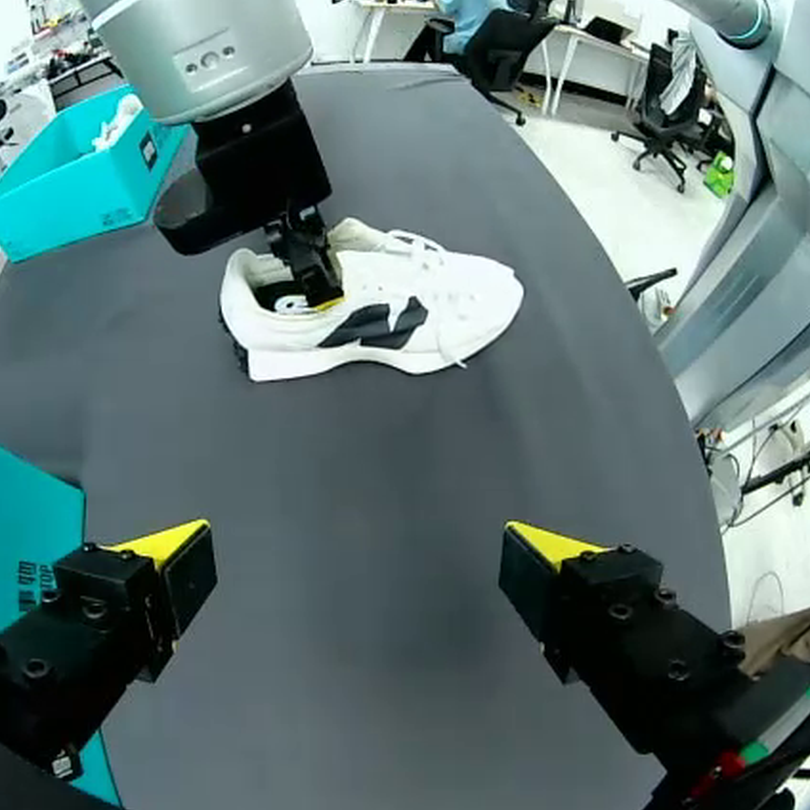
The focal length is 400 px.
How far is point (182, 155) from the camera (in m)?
0.611
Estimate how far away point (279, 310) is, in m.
0.335
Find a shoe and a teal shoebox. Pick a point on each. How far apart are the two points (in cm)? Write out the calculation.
Shoe: at (421, 308), depth ≈ 34.5 cm
Teal shoebox: at (63, 193), depth ≈ 42.6 cm
Gap in the image plane ≈ 52.7 cm
Depth gap = 42.6 − 34.5 = 8.1 cm
Distance = √(gap in the image plane² + depth gap²) = √(52.7² + 8.1²) = 53.3 cm
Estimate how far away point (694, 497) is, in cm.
30.9
